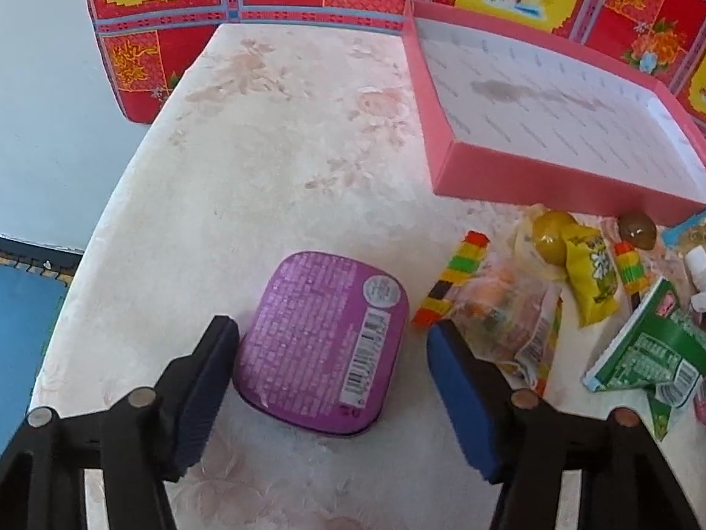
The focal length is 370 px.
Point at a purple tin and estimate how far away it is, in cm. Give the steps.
Position in the image: (322, 340)
Opposite edges: (252, 321), (395, 363)
Apparent size = √((395 − 252)² + (363 − 321)²) = 149 px
Physical size ≈ 4.6 cm
Depth = focal length × physical size / apparent size = 370 × 4.6 / 149 = 11.4 cm
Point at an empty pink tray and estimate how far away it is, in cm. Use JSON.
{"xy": [559, 178], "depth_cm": 14.9}
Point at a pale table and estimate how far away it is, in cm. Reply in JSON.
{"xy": [285, 154], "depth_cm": 17.8}
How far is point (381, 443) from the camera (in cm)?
10.6
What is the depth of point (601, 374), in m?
0.111
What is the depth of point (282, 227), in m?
0.154
